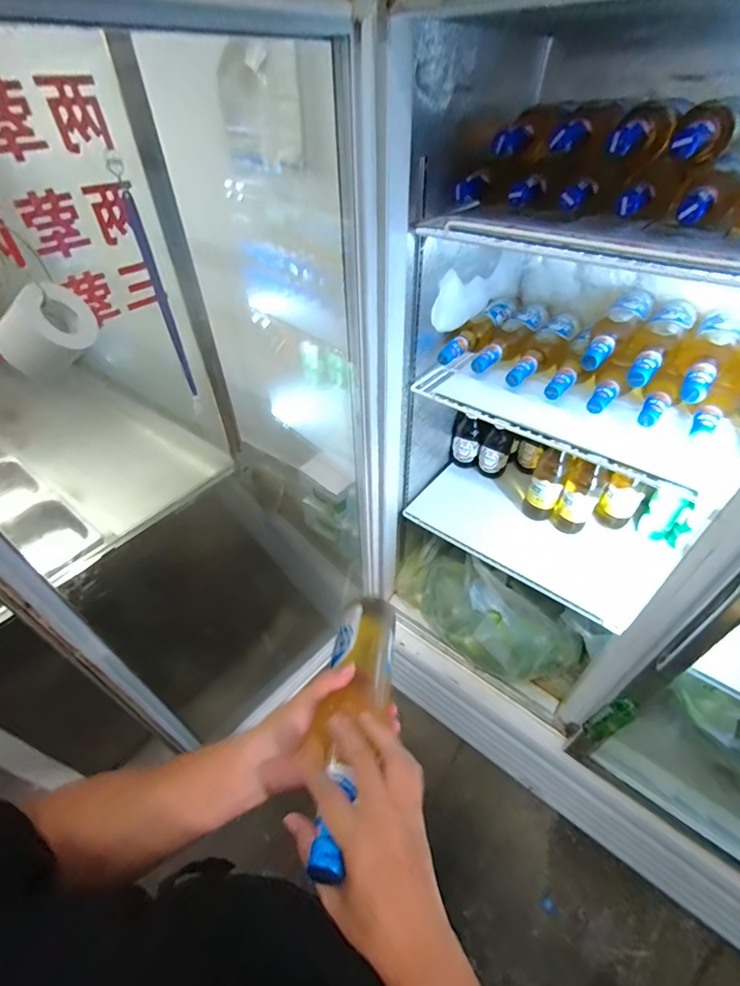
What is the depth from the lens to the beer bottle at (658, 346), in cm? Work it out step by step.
Edges: (689, 302), (625, 384)
Real size across the view ≈ 17.2 cm
Apparent size = √((689 - 625)² + (384 - 302)²) = 104 px
Focal length ≈ 420 px
Depth = focal length × real size / apparent size = 420 × 17.2 / 104 = 69.5 cm
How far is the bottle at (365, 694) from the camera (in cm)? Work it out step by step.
Edges: (380, 598), (308, 877)
Real size across the view ≈ 29.5 cm
Apparent size = √((380 - 308)² + (877 - 598)²) = 288 px
Depth = focal length × real size / apparent size = 420 × 29.5 / 288 = 43.0 cm
